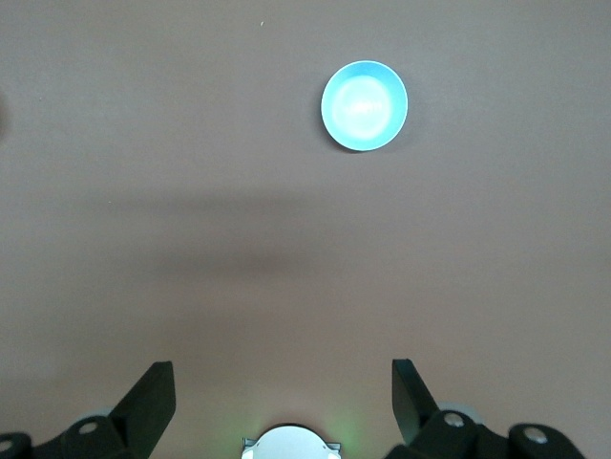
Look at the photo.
Q1. What's the distance to pixel 236,194 from the camera position?
A1. approx. 59.0cm

Q2. What's the distance to pixel 15,193 from the camera position?
A2. approx. 60.5cm

Q3. What's the distance to pixel 30,300 from the camera position?
A3. approx. 65.1cm

